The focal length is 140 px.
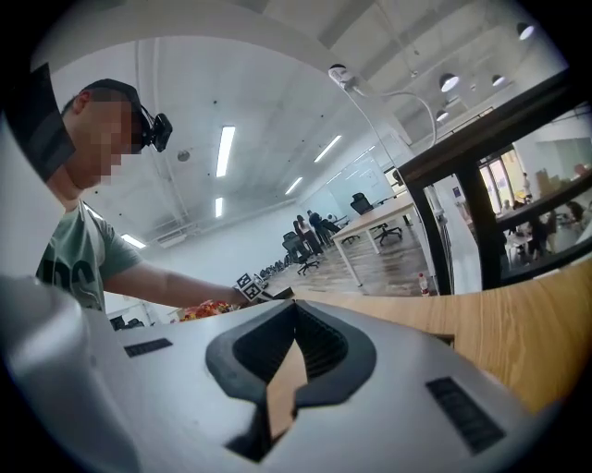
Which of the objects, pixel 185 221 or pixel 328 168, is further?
pixel 328 168

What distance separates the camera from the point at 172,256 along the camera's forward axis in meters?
4.068

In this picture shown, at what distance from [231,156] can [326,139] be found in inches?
124.93

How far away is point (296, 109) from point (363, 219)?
125.95 inches

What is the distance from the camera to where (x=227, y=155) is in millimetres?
2103

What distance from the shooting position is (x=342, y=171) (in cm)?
481.1

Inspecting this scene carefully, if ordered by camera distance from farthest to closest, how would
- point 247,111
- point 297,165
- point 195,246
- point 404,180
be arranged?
1. point 297,165
2. point 195,246
3. point 247,111
4. point 404,180

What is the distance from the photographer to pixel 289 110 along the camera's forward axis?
270.6 cm

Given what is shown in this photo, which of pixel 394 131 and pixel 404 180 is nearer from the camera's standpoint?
pixel 404 180

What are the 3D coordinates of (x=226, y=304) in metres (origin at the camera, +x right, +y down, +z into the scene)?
(-0.211, 0.211, 0.367)

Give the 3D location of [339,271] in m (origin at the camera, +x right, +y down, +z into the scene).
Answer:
(0.815, 0.697, 2.524)

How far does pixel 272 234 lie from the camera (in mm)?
5998

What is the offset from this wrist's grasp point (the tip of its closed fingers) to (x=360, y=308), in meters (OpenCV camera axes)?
(0.167, 0.133, 0.204)

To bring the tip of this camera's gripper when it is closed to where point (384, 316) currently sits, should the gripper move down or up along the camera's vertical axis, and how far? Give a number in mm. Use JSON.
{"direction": "down", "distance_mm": 118}

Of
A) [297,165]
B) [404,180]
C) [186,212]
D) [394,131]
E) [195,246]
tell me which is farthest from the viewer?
[297,165]

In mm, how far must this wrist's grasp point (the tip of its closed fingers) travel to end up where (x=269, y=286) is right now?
4337

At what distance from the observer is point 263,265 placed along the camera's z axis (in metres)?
5.518

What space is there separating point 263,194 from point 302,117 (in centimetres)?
349.7

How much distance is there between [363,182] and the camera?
173.81 inches

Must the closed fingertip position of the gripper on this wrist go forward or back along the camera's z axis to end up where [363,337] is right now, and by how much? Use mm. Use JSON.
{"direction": "back", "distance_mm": 33}

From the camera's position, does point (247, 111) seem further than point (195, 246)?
No

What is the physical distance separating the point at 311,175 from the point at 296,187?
32.42 inches

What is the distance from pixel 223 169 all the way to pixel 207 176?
149.3 cm

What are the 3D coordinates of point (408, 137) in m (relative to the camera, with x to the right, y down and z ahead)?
(3.802, -3.314, 3.418)

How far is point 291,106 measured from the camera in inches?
102.69

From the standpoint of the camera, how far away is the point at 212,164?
3.081m

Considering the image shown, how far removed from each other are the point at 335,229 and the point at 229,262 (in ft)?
13.090
